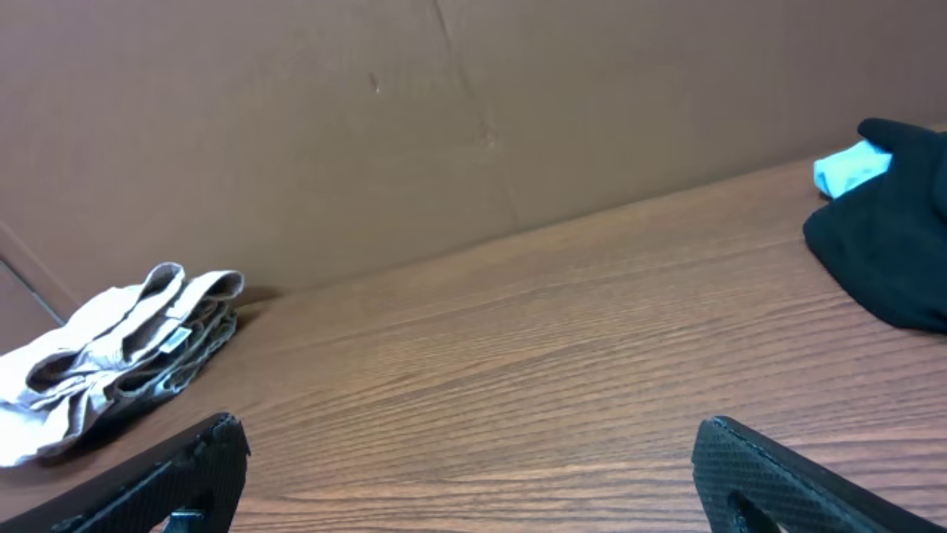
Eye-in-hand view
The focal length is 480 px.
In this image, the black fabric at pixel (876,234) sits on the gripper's right.
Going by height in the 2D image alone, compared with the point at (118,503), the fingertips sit higher.
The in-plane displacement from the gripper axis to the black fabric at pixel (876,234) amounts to 30 cm to the right and 6 cm down.
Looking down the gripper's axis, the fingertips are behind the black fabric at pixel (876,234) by 26 cm.
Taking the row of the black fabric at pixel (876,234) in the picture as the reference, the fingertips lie below it.
